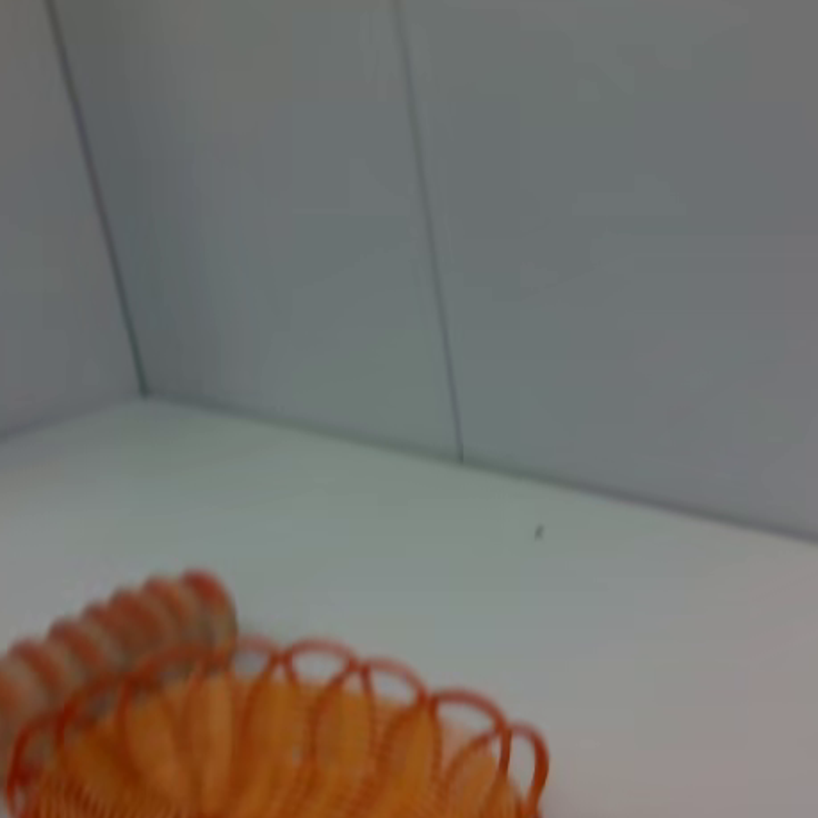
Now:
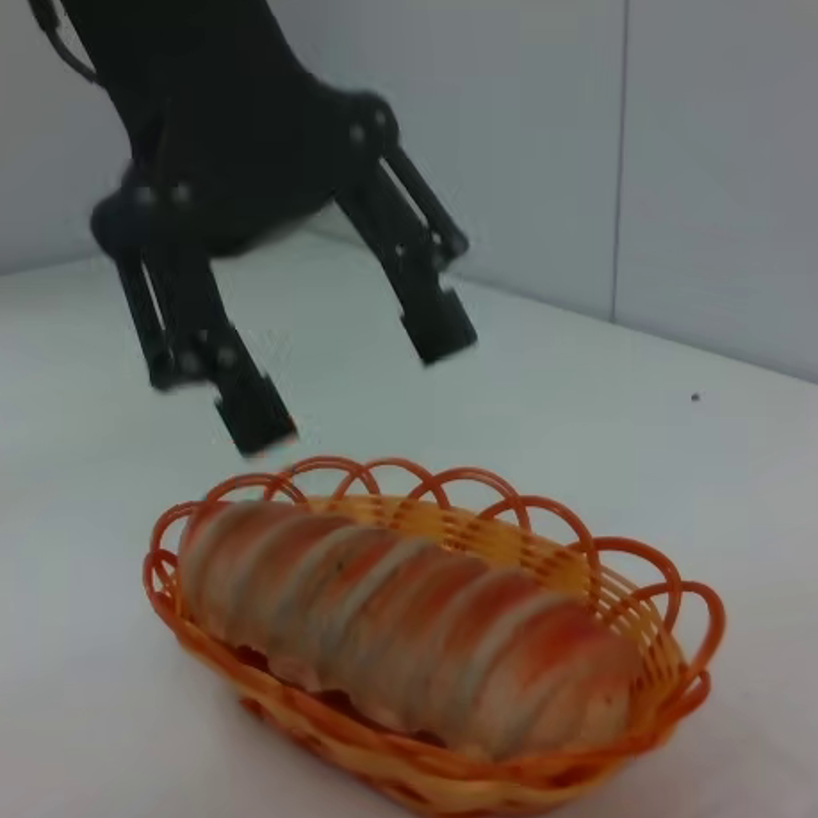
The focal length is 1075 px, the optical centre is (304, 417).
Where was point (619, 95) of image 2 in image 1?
[442, 252]
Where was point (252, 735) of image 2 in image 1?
out of view
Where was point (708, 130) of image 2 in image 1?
[522, 279]
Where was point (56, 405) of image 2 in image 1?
out of view
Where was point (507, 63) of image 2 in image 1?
[340, 229]
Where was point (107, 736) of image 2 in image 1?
out of view
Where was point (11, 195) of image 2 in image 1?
out of view
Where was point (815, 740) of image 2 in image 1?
out of view
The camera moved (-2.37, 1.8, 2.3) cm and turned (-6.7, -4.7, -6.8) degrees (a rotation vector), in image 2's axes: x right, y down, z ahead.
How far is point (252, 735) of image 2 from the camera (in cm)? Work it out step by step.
Match in image 1: out of view, so can't triangulate
Depth ~ 32.7 cm
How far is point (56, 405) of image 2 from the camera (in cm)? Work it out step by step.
Match in image 1: out of view, so can't triangulate
Depth ~ 59.8 cm
